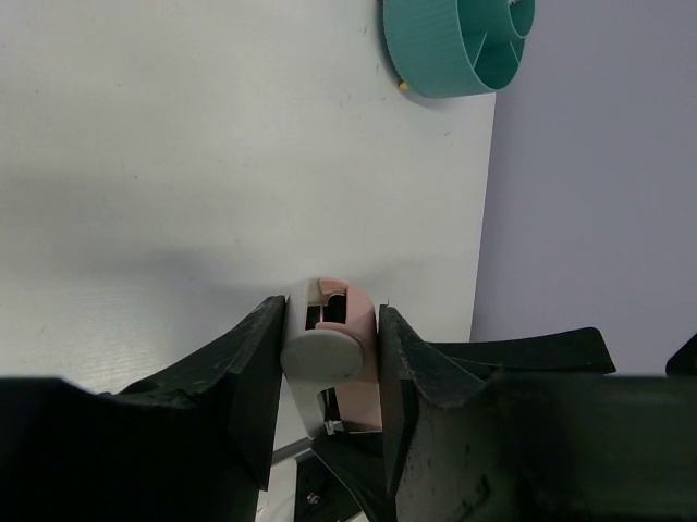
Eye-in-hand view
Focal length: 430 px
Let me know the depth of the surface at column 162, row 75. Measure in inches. 10.9 inches
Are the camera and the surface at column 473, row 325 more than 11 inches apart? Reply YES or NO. YES
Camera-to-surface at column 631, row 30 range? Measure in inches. 21.1 inches
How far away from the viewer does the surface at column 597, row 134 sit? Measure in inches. 22.3 inches
